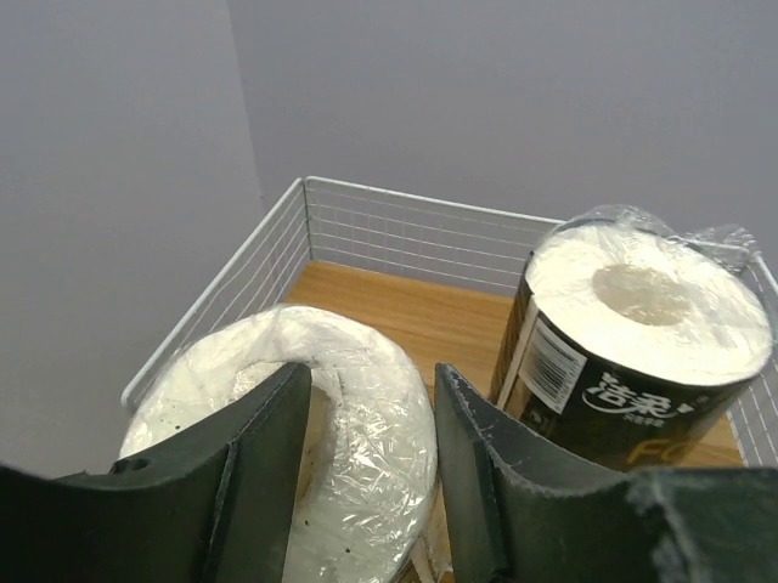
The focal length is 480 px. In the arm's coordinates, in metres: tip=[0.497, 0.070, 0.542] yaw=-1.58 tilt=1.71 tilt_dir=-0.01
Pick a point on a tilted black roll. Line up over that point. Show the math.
Tilted black roll: at (354, 366)
Going straight down, the gripper lands at: (370, 373)
Gap right in the image ~ -0.005 m
Gap up in the image ~ -0.001 m
Image right, in the arm's axes = (cos(yaw), sin(yaw)) = (cos(-1.58), sin(-1.58)) = (-0.009, -1.000)
Image up, in the arm's axes = (-sin(yaw), cos(yaw)) = (1.000, -0.009)
Move = gap right * image right + gap up * image up = -0.005 * (-0.009, -1.000) + (-0.001) * (1.000, -0.009) = (-0.001, 0.005) m
Goal = tip + move = (0.497, 0.070) + (-0.001, 0.005) = (0.496, 0.075) m
Distance to move = sqrt((-0.001)**2 + 0.005**2) = 0.005 m
Already lined up (within 0.02 m)? 0.005 < 0.02, so yes
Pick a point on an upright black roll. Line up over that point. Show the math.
Upright black roll: at (644, 352)
Going straight down, the gripper lands at: (370, 373)
Gap right in the image ~ 0.098 m
Gap up in the image ~ 0.018 m
Image right, in the arm's axes = (cos(yaw), sin(yaw)) = (cos(-1.58), sin(-1.58)) = (-0.009, -1.000)
Image up, in the arm's axes = (-sin(yaw), cos(yaw)) = (1.000, -0.009)
Move = gap right * image right + gap up * image up = 0.098 * (-0.009, -1.000) + 0.018 * (1.000, -0.009) = (0.017, -0.098) m
Goal = tip + move = (0.497, 0.070) + (0.017, -0.098) = (0.514, -0.028) m
Distance to move = sqrt(0.017**2 + (-0.098)**2) = 0.099 m
Already lined up (within 0.02 m)? 0.099 >= 0.02, so no
